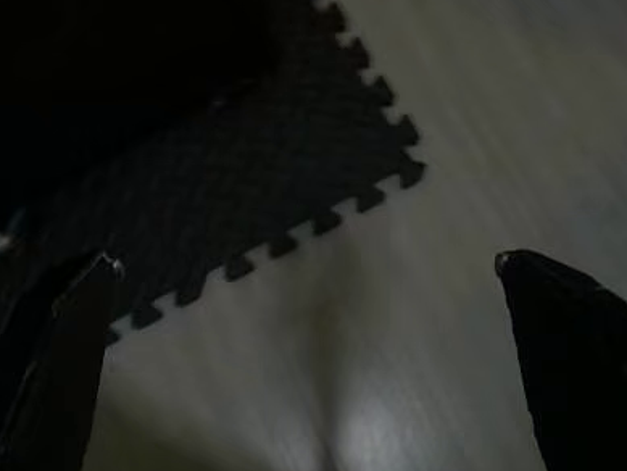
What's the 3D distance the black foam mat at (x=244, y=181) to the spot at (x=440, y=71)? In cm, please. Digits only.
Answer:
26.3
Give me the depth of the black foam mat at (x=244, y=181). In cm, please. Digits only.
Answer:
74.3
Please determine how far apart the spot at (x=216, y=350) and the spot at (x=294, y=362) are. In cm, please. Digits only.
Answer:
8.6
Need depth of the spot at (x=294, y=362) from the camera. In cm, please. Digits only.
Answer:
71.1
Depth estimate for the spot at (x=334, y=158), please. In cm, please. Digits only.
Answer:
73.8
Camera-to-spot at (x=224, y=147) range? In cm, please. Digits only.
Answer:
75.3
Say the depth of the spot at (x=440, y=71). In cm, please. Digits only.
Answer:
77.0
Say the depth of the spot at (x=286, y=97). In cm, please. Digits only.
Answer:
75.9
